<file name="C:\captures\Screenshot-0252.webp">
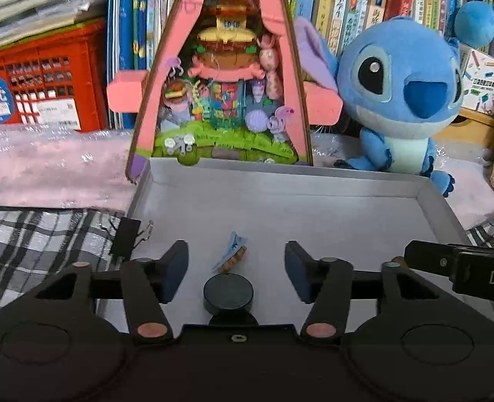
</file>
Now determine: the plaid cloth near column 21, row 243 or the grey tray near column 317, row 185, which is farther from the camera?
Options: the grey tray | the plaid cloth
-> the grey tray
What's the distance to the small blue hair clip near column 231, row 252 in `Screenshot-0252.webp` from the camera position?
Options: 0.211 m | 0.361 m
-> 0.211 m
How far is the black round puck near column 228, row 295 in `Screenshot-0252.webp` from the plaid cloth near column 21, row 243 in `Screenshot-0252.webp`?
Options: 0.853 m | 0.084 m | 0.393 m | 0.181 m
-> 0.181 m
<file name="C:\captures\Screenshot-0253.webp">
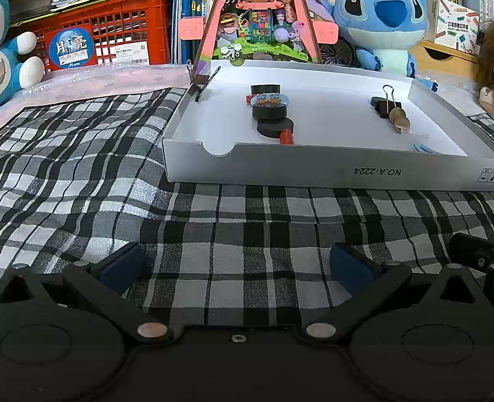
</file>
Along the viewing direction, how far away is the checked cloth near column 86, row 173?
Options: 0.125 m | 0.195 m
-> 0.195 m
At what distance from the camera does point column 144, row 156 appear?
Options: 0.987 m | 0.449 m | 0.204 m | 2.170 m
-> 0.204 m
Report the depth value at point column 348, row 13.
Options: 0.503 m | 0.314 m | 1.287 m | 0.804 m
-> 0.314 m
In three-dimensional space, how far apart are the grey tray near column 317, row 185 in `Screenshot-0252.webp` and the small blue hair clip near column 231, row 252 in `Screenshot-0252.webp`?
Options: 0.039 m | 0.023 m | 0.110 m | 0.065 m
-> 0.110 m
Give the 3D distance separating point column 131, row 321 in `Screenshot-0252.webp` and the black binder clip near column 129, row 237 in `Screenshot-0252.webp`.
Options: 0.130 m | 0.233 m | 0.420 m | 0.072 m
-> 0.130 m
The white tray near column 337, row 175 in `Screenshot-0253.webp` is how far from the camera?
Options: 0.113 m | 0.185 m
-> 0.185 m
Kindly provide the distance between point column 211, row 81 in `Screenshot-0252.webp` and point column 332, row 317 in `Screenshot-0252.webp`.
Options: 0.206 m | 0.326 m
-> 0.206 m
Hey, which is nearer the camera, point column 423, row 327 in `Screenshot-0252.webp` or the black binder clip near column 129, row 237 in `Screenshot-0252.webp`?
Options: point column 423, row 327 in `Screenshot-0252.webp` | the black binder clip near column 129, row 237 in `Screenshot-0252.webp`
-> point column 423, row 327 in `Screenshot-0252.webp`
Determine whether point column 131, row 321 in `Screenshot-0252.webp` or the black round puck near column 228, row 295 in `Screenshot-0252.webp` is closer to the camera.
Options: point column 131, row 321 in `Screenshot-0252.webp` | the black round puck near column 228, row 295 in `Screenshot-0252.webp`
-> point column 131, row 321 in `Screenshot-0252.webp`
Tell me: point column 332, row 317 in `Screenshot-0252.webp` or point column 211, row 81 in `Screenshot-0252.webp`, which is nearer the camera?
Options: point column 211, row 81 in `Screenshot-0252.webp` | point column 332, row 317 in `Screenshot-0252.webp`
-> point column 332, row 317 in `Screenshot-0252.webp`
